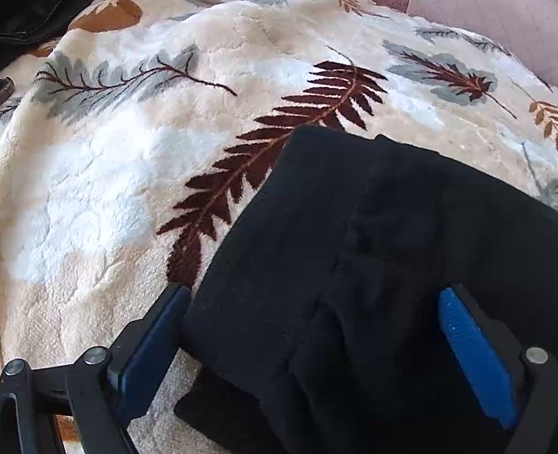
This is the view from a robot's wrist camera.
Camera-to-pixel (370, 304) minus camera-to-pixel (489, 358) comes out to three centimetres.
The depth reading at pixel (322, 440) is eight centimetres.
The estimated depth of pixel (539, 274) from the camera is twelve centimetres.
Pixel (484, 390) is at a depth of six centimetres.
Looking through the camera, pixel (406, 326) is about ten centimetres away.
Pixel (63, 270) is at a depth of eleven centimetres.
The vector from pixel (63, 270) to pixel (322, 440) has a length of eleven centimetres.
